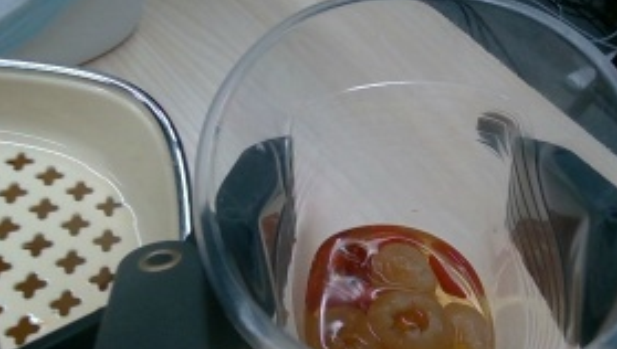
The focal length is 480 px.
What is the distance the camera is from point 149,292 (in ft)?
0.225

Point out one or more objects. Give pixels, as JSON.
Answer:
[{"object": "clear glass", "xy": [430, 197]}]

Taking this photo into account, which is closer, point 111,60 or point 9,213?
point 9,213

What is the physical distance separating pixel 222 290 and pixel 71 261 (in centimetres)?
9.7

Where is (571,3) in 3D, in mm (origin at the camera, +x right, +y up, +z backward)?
(1133, 738, -1916)

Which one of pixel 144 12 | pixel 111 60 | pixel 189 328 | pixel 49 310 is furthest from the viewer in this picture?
pixel 144 12

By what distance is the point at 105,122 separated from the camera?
6.50 inches

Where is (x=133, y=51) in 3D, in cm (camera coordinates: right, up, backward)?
(-12.4, 8.8, -35.3)

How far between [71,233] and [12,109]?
47 mm

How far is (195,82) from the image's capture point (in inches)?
13.68

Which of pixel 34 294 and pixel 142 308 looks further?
pixel 34 294

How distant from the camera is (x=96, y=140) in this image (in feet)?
0.556

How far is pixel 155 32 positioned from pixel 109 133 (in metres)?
0.230

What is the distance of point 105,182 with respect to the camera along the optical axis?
170 mm

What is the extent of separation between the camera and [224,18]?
39.5 centimetres

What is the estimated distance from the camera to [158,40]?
364 millimetres

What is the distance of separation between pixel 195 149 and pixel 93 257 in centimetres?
16.4

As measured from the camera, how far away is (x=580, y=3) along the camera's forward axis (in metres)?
1.934
